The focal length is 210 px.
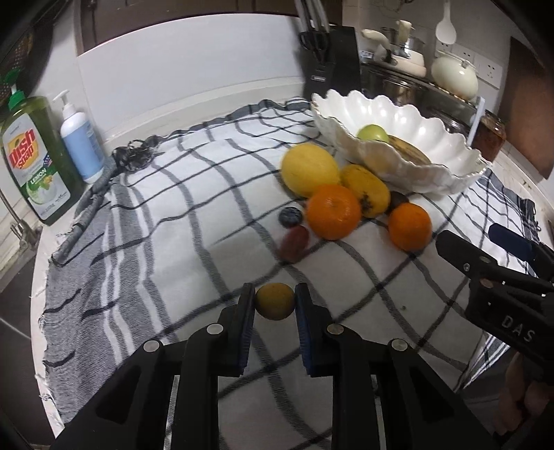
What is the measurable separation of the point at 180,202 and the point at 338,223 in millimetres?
170

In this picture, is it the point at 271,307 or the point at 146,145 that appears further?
the point at 146,145

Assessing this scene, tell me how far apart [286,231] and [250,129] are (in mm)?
236

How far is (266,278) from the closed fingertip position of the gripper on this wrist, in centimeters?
3.3

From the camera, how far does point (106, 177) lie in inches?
9.24

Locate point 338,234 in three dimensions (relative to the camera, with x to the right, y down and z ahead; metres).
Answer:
(0.052, -0.001, 0.168)

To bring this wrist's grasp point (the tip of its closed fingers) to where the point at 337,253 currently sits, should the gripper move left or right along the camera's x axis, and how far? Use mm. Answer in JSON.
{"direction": "right", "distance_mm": 54}

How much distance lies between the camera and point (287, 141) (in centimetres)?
30.8

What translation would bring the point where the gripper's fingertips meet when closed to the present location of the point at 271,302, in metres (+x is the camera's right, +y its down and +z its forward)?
(-0.002, 0.000, -0.025)

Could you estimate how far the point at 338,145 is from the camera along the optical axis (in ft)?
0.75

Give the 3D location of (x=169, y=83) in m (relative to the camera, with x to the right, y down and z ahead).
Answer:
(-0.211, -0.305, 0.311)

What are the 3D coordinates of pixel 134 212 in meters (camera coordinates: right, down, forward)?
(-0.169, -0.028, 0.217)

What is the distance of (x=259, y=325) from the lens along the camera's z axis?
0.459 feet

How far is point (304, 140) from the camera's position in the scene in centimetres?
31.3

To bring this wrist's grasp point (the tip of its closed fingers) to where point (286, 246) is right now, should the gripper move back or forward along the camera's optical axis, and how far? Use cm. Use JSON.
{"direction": "forward", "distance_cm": 3.7}

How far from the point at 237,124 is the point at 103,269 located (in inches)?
12.40

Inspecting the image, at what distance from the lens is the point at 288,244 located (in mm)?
168

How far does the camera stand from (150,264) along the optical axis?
0.555 feet

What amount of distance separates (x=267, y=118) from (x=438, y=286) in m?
0.39

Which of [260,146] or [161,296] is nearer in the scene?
[161,296]

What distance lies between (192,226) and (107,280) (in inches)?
4.14

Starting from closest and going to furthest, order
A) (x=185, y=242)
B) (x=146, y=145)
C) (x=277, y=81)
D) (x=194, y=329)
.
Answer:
(x=194, y=329), (x=185, y=242), (x=146, y=145), (x=277, y=81)

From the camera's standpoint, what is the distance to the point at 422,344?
0.391 feet

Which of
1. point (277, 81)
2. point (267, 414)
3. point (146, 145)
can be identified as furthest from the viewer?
point (277, 81)

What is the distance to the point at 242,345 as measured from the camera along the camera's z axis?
2.69 inches

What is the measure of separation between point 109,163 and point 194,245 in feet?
0.72

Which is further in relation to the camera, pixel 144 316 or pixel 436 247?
pixel 144 316
